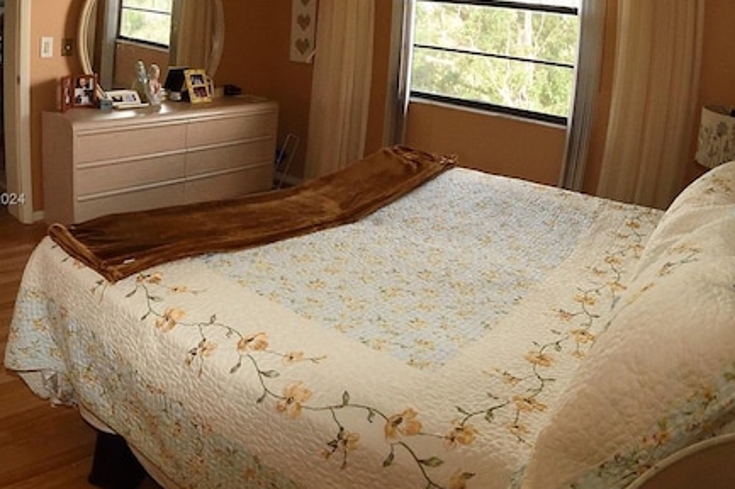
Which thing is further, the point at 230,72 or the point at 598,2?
the point at 230,72

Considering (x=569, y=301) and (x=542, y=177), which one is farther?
(x=542, y=177)

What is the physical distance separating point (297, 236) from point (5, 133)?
2.78 m

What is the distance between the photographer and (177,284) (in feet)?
7.06

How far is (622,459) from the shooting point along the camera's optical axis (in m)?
1.35

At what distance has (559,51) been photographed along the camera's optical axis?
443 cm

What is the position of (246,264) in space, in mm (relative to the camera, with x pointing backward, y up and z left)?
(-2365, -59, 370)

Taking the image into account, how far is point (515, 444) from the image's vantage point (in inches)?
60.0

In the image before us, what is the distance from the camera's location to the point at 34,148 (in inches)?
179

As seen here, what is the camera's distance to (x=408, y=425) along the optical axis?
62.3 inches

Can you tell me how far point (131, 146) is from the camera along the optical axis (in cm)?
443

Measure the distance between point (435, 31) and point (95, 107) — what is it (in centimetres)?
216

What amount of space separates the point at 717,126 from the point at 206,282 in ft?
8.41

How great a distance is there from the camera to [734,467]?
0.81m

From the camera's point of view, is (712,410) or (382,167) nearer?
(712,410)

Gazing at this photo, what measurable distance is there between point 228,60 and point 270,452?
4201 mm

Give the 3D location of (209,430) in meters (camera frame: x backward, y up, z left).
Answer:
(-1.82, -0.43, 0.37)

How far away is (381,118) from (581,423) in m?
3.93

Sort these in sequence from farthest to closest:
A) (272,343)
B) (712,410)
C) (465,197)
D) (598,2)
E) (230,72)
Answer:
(230,72)
(598,2)
(465,197)
(272,343)
(712,410)

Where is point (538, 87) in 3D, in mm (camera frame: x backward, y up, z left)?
(-4543, 932, -1015)

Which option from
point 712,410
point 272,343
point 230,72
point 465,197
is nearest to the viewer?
point 712,410

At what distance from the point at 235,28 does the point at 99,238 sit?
3.39m

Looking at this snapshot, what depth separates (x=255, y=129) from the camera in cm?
517
